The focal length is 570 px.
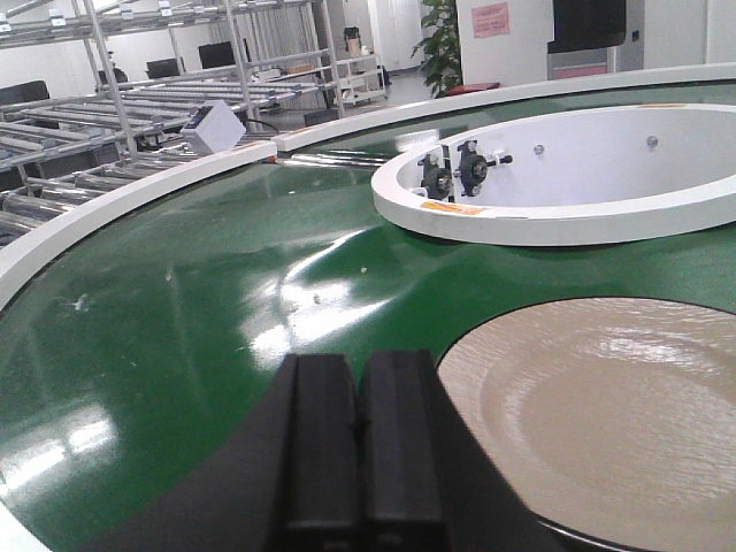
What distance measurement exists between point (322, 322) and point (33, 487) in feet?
0.845

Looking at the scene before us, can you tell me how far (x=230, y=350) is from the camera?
516mm

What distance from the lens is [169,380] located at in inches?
19.04

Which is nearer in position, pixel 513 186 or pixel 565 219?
pixel 565 219

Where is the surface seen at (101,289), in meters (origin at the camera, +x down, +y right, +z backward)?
(0.048, -0.319, -0.717)

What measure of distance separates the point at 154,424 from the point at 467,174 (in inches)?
30.04

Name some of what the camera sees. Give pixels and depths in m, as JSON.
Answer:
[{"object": "belt", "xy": [174, 322], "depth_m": 0.592}]

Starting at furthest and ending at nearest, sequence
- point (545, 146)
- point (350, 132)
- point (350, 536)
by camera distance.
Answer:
point (350, 132), point (545, 146), point (350, 536)

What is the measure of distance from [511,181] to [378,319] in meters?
0.675

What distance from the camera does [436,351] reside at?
1.501 feet

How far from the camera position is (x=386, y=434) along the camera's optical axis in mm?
91

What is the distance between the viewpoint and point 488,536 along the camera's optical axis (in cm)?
7.1

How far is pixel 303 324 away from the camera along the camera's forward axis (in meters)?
0.540

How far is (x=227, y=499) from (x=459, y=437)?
0.038 meters

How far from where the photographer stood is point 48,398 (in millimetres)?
489

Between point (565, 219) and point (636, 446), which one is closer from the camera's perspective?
point (636, 446)

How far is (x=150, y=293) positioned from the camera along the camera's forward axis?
0.677 metres

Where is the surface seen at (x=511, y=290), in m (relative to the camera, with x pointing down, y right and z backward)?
(0.037, 0.146, -0.531)
